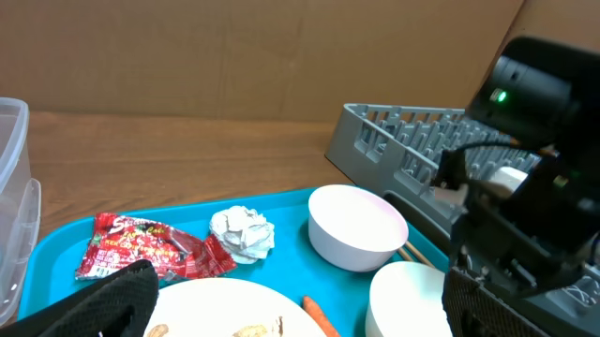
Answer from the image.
Is the red snack wrapper neither right of the centre nor in the exact middle of the photo?
[A] yes [B] no
[A] yes
Which side of the image centre has room free of the red snack wrapper, right or left?
[A] left [B] right
[B] right
